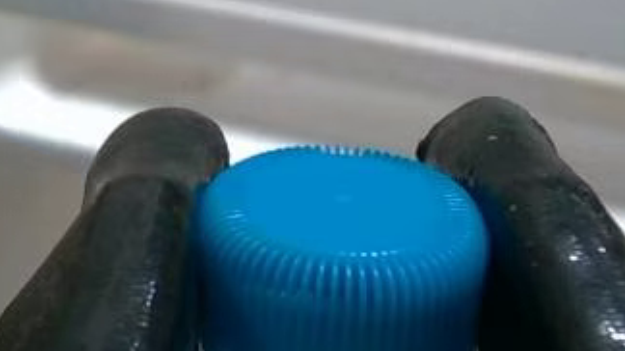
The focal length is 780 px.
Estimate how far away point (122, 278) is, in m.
0.063
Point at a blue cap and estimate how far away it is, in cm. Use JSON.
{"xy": [340, 257], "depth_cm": 6.6}
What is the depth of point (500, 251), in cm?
7.2
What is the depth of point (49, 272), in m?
0.066
